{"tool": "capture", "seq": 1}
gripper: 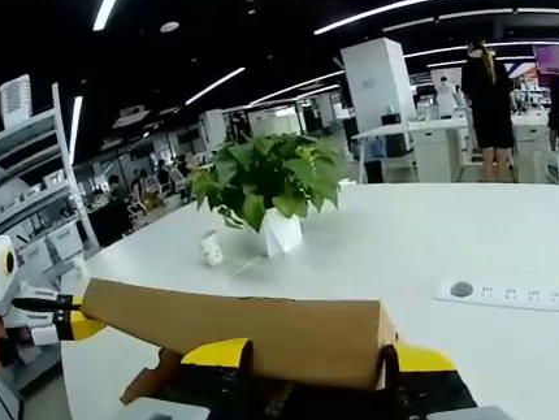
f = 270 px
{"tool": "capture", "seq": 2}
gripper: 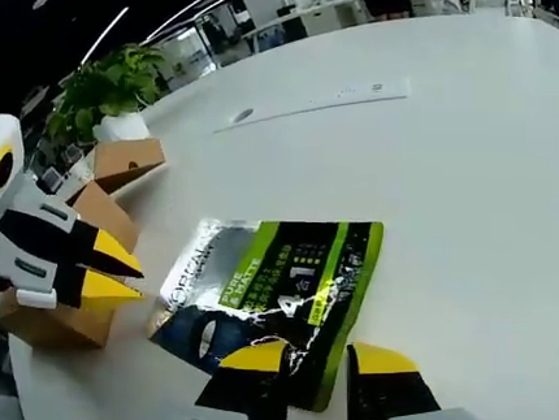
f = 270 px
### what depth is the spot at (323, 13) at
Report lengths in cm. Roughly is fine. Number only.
240

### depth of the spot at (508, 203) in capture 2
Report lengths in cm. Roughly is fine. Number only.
13

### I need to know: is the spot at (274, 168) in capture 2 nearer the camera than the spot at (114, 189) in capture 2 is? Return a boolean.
True

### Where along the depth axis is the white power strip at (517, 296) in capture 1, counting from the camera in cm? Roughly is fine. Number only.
28

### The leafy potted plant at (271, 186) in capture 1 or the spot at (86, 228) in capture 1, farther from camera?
spot at (86, 228) in capture 1

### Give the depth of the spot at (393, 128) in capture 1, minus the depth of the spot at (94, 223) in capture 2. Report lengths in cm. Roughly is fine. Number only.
322

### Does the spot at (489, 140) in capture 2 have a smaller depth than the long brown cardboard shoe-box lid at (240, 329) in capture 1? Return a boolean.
False

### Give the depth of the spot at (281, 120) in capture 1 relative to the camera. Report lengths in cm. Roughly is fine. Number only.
595

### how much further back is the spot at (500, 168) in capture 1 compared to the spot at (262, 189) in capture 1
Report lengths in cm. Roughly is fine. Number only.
134

